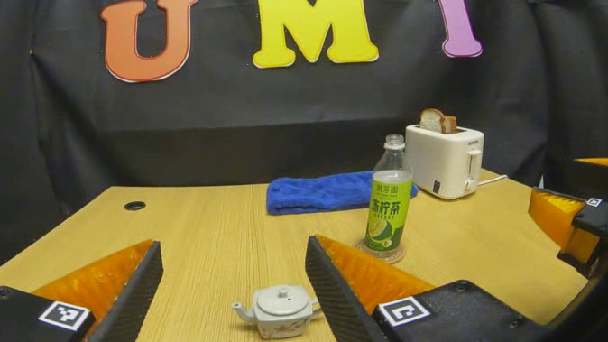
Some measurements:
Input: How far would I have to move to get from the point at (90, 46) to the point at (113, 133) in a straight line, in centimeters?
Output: 30.9 centimeters
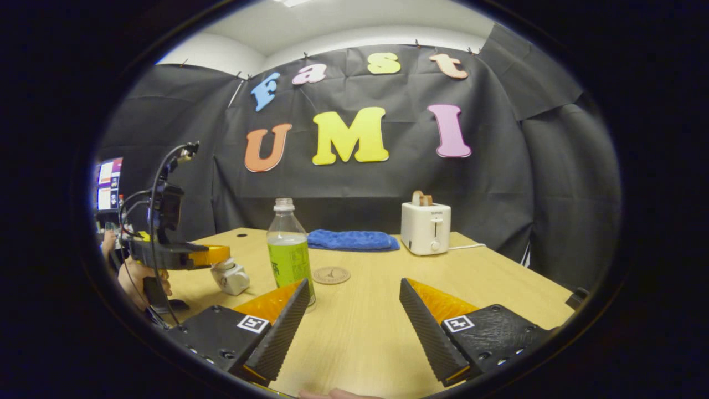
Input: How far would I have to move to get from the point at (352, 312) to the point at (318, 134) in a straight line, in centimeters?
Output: 86.3 centimeters
